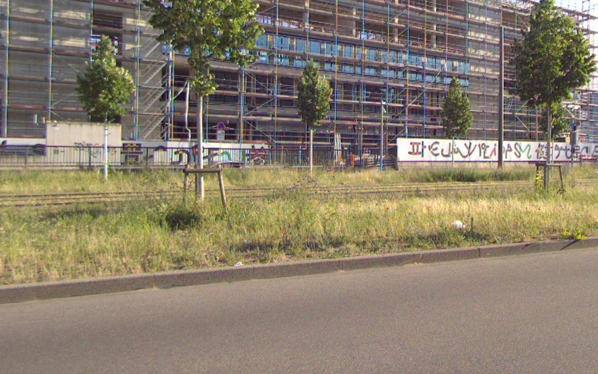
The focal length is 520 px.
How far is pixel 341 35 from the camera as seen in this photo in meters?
49.7

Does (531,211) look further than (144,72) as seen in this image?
No

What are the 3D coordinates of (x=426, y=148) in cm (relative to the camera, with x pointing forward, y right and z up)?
(4817, 1218, 353)

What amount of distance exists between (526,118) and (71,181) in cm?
5633

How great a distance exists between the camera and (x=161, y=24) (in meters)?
9.75

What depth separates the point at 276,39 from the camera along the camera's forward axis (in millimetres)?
46113

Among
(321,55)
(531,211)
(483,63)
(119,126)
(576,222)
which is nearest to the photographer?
(576,222)

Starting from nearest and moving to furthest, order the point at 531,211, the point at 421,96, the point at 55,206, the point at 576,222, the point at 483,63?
1. the point at 576,222
2. the point at 531,211
3. the point at 55,206
4. the point at 421,96
5. the point at 483,63

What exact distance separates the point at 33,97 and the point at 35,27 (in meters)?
5.00

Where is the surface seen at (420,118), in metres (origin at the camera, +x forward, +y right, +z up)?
(56.34, 13.66, 7.31)

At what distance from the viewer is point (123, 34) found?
4252 centimetres

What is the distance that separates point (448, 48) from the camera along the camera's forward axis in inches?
2267

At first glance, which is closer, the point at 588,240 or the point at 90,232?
the point at 588,240

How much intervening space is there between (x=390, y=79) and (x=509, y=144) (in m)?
14.6

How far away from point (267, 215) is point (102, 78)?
16.9m

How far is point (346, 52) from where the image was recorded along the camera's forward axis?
53546 mm

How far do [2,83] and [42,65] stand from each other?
2.88 m

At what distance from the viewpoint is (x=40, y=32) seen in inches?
1578

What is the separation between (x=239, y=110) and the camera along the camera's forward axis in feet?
136

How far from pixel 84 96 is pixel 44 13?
21199mm

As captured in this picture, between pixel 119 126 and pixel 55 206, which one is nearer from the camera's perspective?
pixel 55 206

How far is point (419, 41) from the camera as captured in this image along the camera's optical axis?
217 ft

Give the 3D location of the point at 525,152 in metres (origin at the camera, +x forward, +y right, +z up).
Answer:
(54.55, 25.03, 3.58)
